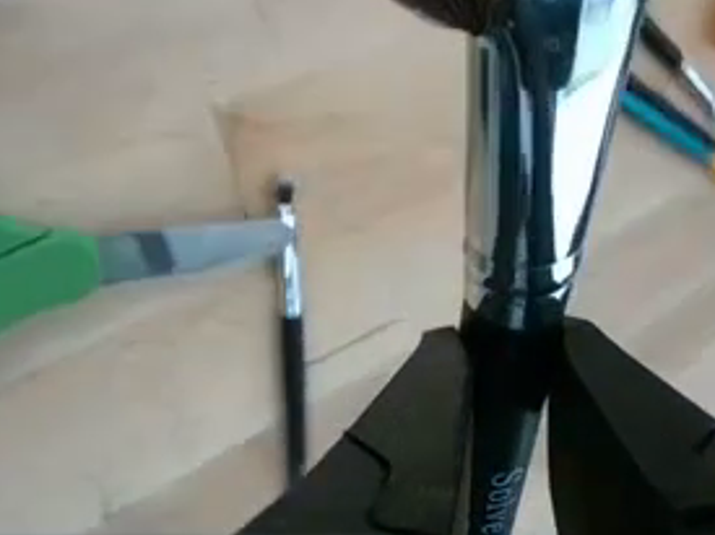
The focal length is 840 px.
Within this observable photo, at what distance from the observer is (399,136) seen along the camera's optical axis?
23.7 cm

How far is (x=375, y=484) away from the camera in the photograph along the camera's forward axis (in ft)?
0.218

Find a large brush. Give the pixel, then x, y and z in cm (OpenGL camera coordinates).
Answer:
[555, 102], at (1.9, 1.6, -8.0)

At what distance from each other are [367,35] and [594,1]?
15.6 cm

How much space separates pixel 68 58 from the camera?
189 millimetres

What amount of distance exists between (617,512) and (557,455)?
17mm

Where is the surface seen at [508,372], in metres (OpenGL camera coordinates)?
(0.018, -0.012, -0.098)

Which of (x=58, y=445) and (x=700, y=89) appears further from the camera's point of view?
(x=700, y=89)

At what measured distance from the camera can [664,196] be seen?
0.299m

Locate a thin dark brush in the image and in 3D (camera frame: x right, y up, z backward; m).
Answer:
[292, 349], at (-0.017, -0.022, -0.237)

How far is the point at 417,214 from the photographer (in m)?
0.247

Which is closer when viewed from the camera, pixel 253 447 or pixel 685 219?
pixel 253 447

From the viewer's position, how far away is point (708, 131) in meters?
0.302

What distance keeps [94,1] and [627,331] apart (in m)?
0.215

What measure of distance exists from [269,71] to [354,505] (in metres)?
0.165

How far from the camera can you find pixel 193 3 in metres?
0.199

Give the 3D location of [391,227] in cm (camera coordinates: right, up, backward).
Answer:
(1.0, 1.2, -24.4)

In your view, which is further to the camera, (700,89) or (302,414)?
(700,89)

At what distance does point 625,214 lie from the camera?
291 mm
